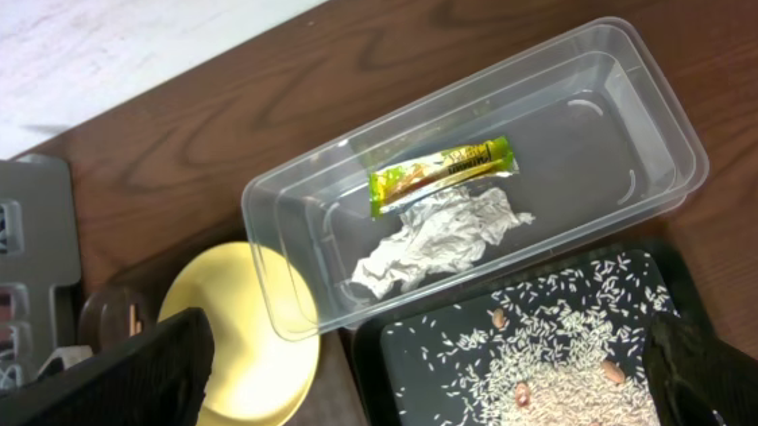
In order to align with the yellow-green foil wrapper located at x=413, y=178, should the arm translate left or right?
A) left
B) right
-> A)
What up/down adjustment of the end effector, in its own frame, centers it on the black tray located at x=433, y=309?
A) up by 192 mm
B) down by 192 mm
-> B)
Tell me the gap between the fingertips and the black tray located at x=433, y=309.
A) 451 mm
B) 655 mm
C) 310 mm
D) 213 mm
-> C)
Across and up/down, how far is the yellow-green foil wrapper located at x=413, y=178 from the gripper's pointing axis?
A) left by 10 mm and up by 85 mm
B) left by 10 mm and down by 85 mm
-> B)
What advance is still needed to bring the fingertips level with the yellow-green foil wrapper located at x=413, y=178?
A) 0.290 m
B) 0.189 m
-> A)
